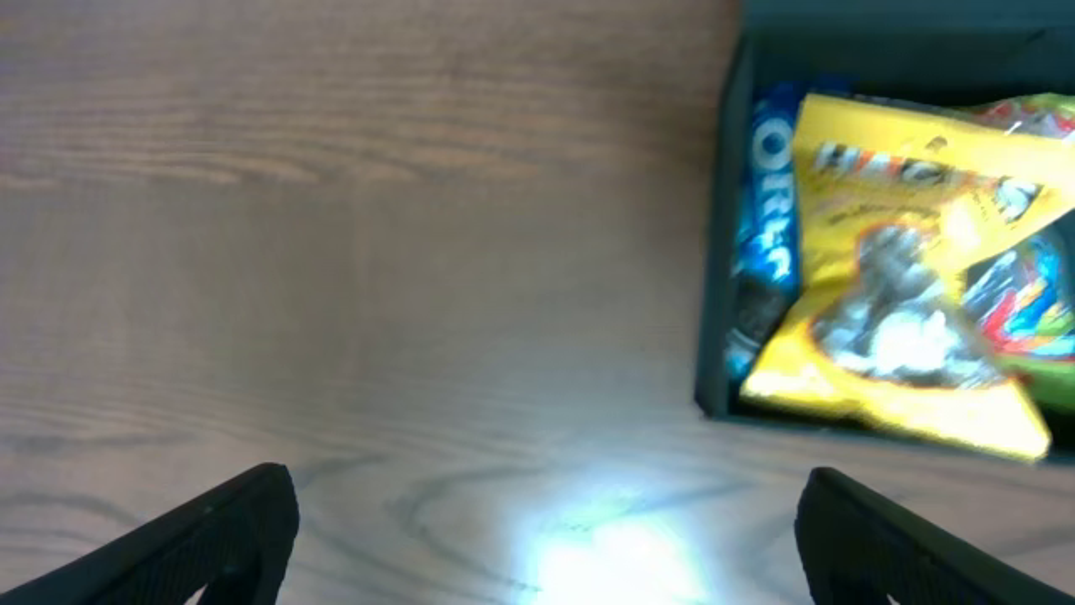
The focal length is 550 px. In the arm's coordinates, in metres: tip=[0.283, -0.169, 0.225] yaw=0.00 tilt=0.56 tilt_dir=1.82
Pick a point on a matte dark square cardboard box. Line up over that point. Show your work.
Matte dark square cardboard box: pixel (953, 52)
Where the gripper would land: (599, 394)
Gap right in the image: about 0.162 m
Gap up in the image: about 0.162 m
Image right, in the arm's axes = (cos(yaw), sin(yaw)) = (cos(0.00), sin(0.00)) = (1.000, 0.000)
Image up, in the arm's axes = (-sin(yaw), cos(yaw)) = (0.000, 1.000)
Move = gap right * image right + gap up * image up = 0.162 * (1.000, 0.000) + 0.162 * (0.000, 1.000) = (0.162, 0.162) m
Target = tip + move = (0.283, -0.169) + (0.162, 0.162) = (0.445, -0.007) m
Distance to move = sqrt(0.162^2 + 0.162^2) = 0.229 m
Lined up before moving (within 0.02 m)? 0.229 >= 0.02, so no
